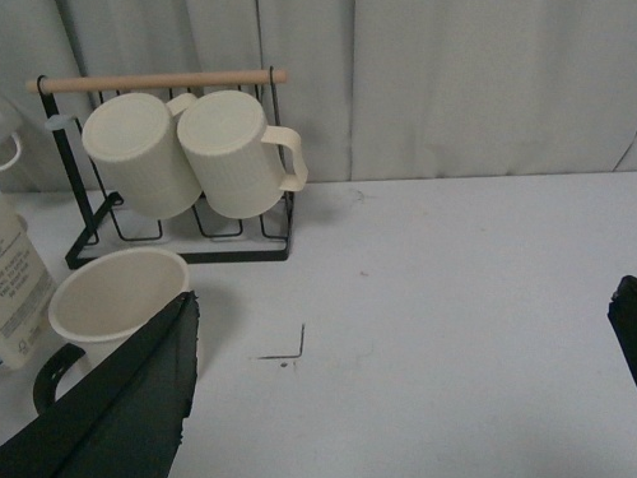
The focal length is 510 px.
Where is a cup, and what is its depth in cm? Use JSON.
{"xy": [228, 139], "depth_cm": 41.1}
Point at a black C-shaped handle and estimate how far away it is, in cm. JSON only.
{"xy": [60, 362], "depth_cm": 31.6}
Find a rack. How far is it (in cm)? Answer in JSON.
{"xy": [213, 232], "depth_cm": 54.0}
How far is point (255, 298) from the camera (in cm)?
46.7
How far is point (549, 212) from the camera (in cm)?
57.8
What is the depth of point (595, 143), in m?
0.607
